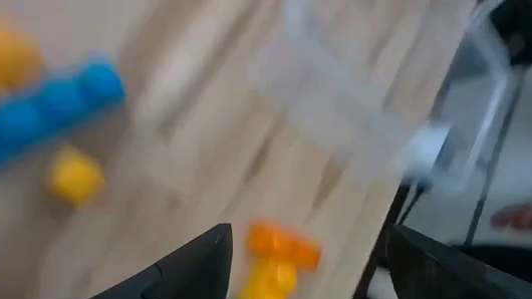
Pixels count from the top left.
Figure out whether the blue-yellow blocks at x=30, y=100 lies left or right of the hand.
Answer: left
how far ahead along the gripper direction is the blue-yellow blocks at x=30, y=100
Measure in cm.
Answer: 14.3 centimeters
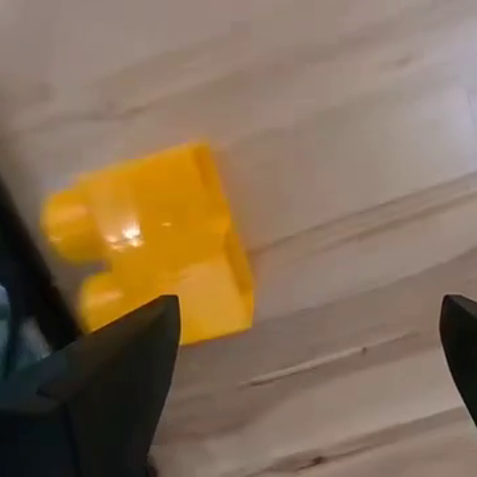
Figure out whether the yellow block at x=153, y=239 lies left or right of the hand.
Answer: left
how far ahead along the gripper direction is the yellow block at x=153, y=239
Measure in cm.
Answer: 2.7 centimeters
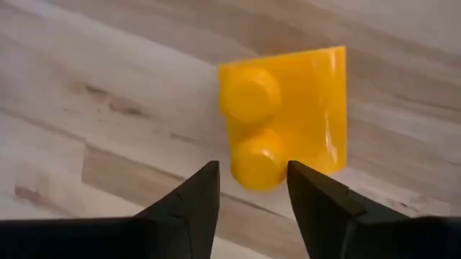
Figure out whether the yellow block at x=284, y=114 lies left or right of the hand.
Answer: right
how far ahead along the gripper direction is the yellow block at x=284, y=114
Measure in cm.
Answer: 1.0 centimeters
